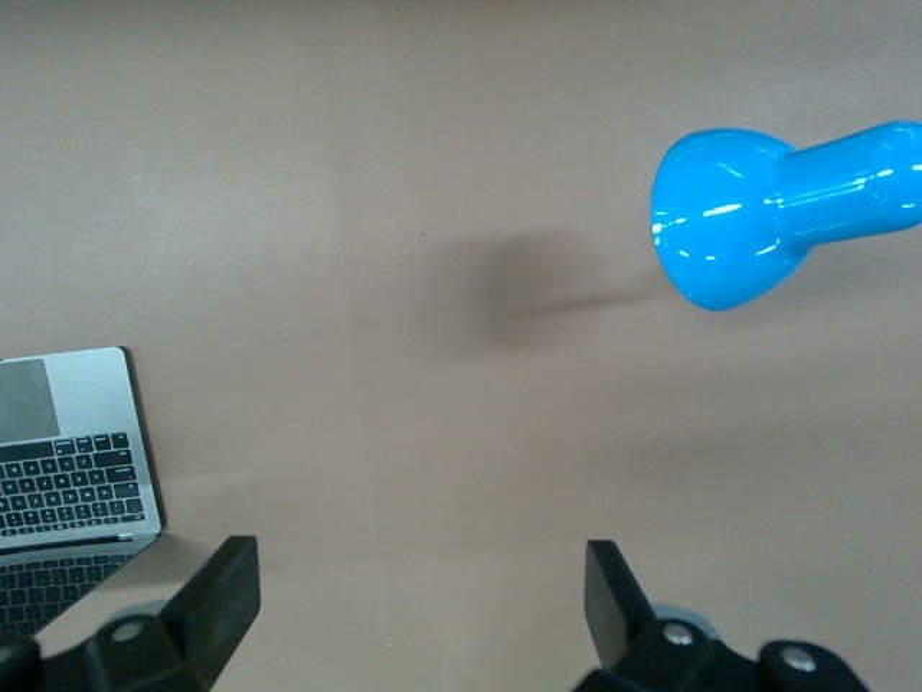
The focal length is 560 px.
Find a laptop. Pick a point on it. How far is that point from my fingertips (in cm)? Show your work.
Where the fingertips would meet: at (427, 551), depth ≈ 16.4 cm
Laptop: at (81, 512), depth ≈ 60.6 cm
Forward = object depth - fingertip depth = 60.6 - 16.4 = 44.2 cm
Right of the fingertips ≈ -41.0 cm
Down from the fingertips ≈ 12.1 cm
Distance = √(forward² + right² + down²) = √(44.2² + (-41.0)² + 12.1²) = 61.5 cm
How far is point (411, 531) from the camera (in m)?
0.618
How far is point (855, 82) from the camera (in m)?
0.556
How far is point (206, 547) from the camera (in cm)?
61.9
